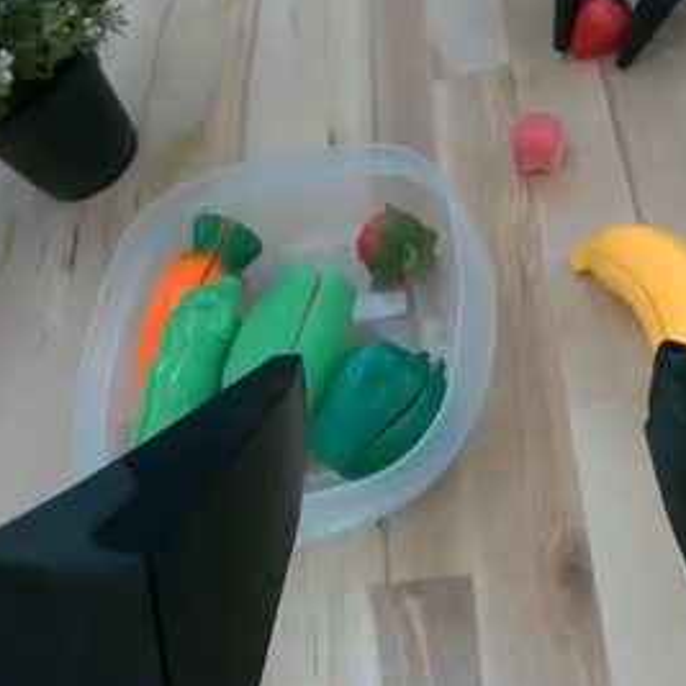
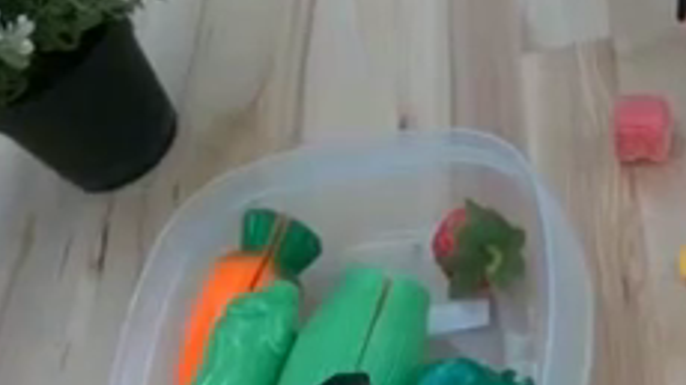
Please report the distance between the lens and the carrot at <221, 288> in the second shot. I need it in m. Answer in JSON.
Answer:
{"estimate_m": 0.367}
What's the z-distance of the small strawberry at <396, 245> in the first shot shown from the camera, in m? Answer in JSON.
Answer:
{"estimate_m": 0.359}
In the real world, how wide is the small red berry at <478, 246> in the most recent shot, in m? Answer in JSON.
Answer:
{"estimate_m": 0.032}
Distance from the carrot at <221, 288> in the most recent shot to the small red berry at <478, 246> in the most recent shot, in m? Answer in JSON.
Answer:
{"estimate_m": 0.099}
